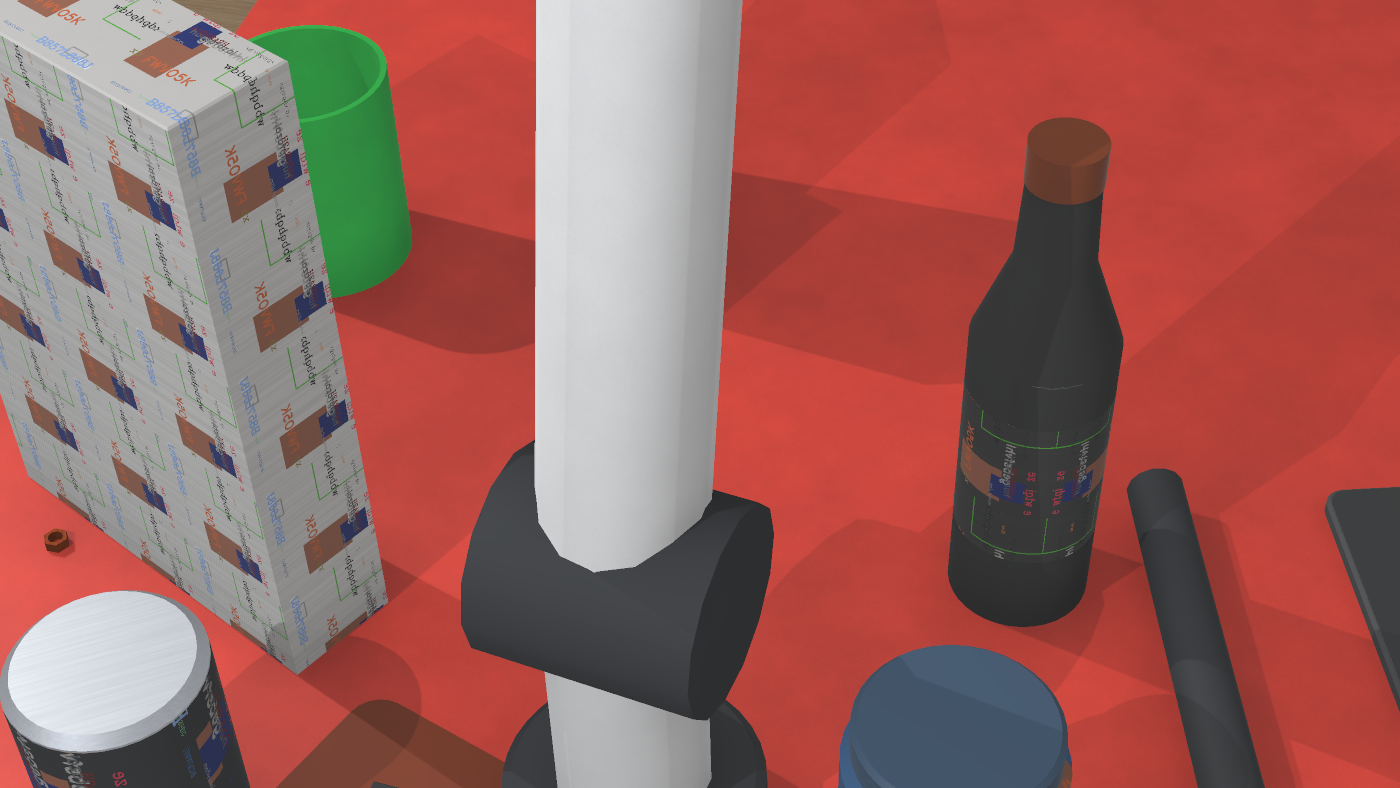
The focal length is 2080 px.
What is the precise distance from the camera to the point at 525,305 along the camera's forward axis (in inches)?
41.19

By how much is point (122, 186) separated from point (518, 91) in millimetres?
477

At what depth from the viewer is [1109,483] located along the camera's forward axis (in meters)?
0.945

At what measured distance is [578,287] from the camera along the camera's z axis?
624 mm

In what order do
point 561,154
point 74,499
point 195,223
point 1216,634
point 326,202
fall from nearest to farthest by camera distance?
point 561,154
point 195,223
point 1216,634
point 74,499
point 326,202

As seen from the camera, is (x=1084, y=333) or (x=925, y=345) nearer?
(x=1084, y=333)

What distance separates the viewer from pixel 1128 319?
1.028 metres

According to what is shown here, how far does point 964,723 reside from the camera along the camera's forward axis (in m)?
0.700

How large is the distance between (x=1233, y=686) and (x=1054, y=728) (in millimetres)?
162

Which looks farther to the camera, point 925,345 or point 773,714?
point 925,345

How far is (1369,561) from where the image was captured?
89.6 cm

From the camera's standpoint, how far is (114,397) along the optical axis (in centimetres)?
84.0

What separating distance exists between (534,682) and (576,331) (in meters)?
0.275

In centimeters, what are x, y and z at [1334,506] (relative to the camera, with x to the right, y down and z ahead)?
(28.1, 5.0, 92.0)

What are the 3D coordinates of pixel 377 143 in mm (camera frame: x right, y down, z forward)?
(-157, -122, 1015)

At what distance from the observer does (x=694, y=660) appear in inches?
26.60

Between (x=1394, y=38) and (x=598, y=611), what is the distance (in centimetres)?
73.7
